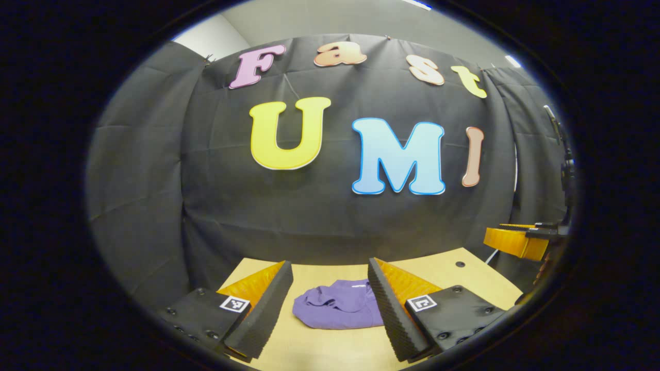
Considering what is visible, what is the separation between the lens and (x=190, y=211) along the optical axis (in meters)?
0.71

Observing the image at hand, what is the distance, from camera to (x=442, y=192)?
600mm

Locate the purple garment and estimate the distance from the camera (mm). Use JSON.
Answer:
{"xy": [337, 308], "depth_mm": 403}

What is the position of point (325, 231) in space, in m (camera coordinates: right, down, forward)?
(-0.018, 0.194, 0.659)

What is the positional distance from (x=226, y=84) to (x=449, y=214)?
1378 millimetres

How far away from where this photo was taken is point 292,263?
0.69 meters

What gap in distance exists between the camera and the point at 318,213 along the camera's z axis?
650 mm

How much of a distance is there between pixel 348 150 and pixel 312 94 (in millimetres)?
324

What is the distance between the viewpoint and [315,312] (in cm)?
39.0

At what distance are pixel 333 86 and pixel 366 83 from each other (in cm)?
14.5

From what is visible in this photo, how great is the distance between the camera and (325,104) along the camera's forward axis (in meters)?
0.59

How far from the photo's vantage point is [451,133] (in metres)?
0.55

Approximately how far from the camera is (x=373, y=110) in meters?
0.57

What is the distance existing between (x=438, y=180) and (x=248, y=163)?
808 millimetres

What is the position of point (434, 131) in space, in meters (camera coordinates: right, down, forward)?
(0.439, -0.281, 0.550)
